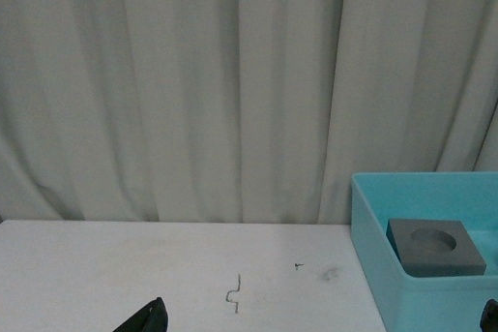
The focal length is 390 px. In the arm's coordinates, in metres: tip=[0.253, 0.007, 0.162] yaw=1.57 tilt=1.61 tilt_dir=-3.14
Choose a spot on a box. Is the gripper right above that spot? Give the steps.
Box: at (426, 314)
Spot straight below the gripper: below the picture
Error right in the picture ≈ 0.140 m
Error up in the picture ≈ 0.211 m
Picture right, in the arm's axes = (cos(yaw), sin(yaw)) = (cos(1.57), sin(1.57)) = (0.001, 1.000)
Picture up, in the arm's axes = (-sin(yaw), cos(yaw)) = (-1.000, 0.001)
Move = error right · picture right + error up · picture up = 0.140 · (0.001, 1.000) + 0.211 · (-1.000, 0.001) = (-0.211, 0.140) m
New position = tip + move = (0.253, 0.007) + (-0.211, 0.140) = (0.042, 0.147) m
Distance to move = √((-0.211)² + 0.140²) = 0.253 m
Lined up (within 0.02 m)? 0.253 ≥ 0.02, so no
